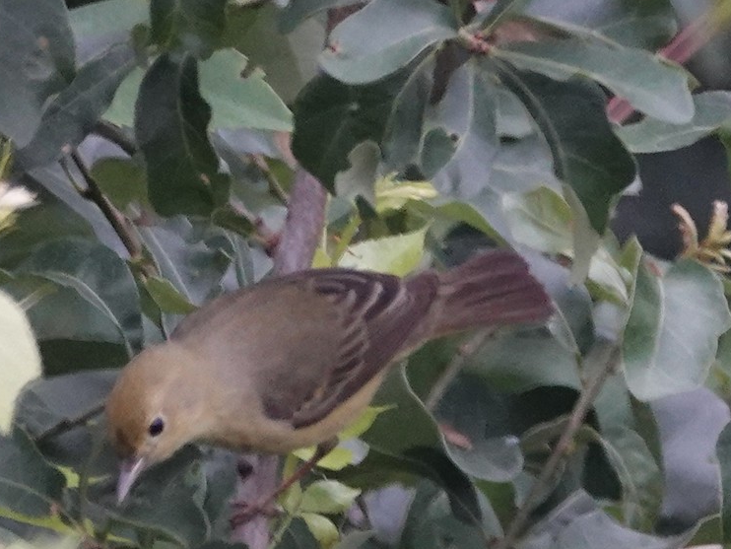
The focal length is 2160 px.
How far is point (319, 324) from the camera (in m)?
0.764
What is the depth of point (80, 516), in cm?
50.7
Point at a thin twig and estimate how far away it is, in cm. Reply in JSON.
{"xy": [537, 486], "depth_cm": 55.7}
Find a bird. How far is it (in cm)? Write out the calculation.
Pixel: (300, 355)
Endpoints: (108, 426), (531, 273)
Size in the image = sqrt((531 - 108)^2 + (426 - 273)^2) = 450 px
True size: about 14.9 cm
Depth = focal length * true size / size in the image = 2160 * 14.9 / 450 = 71.5 cm
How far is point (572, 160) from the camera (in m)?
0.476
